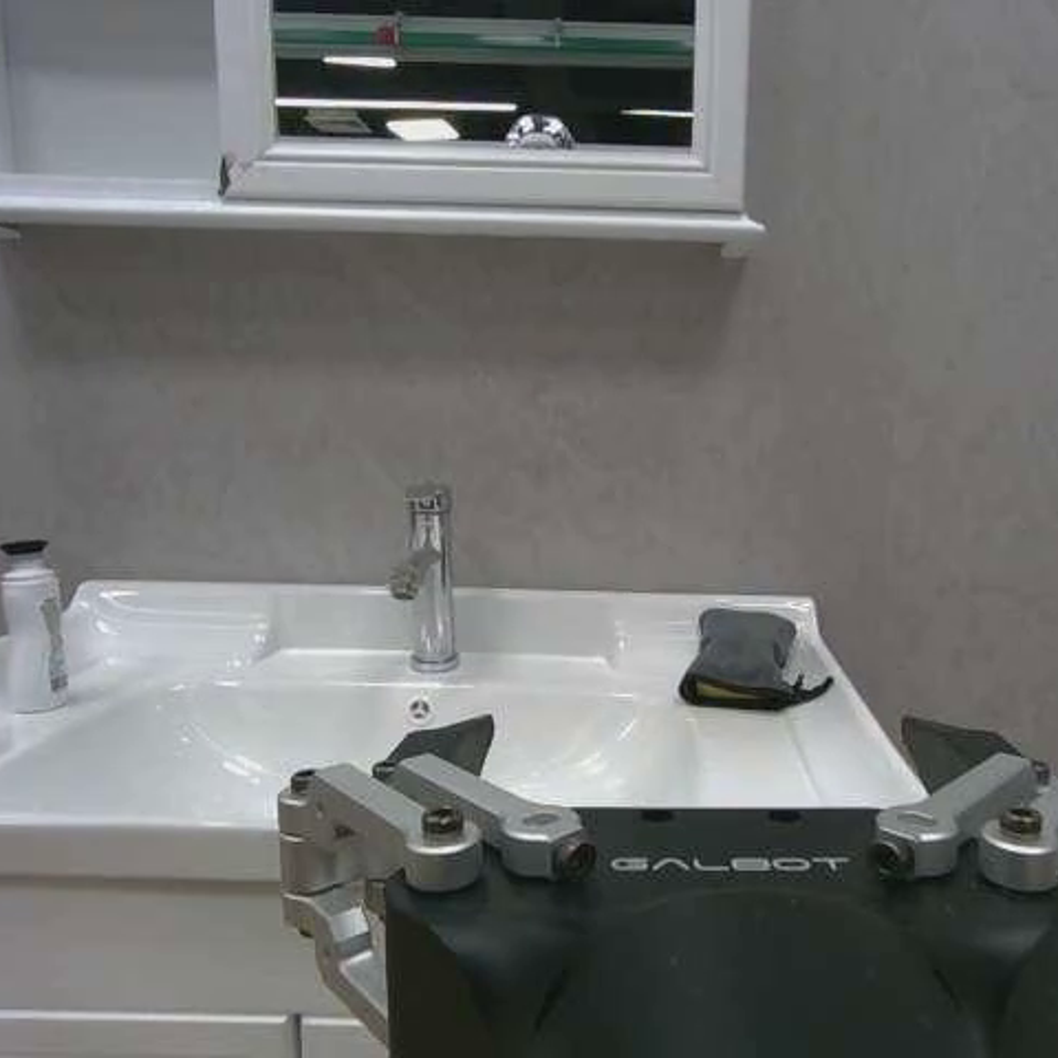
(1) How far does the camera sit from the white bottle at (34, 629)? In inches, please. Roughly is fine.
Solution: About 29 inches from the camera.
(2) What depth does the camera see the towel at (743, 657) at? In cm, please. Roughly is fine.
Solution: Around 81 centimetres.
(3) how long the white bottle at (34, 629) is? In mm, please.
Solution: About 148 millimetres.
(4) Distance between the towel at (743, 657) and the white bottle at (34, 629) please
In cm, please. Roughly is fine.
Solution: It's about 62 centimetres.
